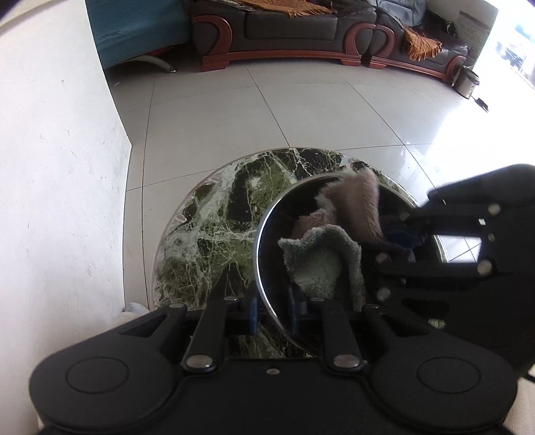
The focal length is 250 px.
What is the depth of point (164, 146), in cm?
99.0
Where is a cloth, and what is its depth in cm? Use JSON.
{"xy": [314, 259], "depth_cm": 14.9}
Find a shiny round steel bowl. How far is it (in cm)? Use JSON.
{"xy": [296, 201], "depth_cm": 17.0}
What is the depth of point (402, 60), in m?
1.539
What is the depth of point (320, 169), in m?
0.270
